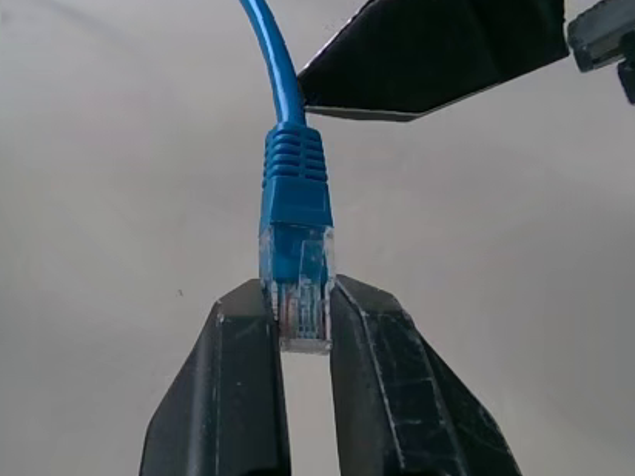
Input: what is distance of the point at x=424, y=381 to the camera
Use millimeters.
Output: 71 millimeters
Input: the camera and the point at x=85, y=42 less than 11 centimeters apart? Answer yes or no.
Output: no
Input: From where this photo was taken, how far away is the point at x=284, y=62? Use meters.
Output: 0.133 meters
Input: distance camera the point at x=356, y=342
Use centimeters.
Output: 7.7 centimeters
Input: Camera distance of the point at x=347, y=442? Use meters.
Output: 0.078 meters
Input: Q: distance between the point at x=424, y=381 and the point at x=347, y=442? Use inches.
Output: 0.6 inches
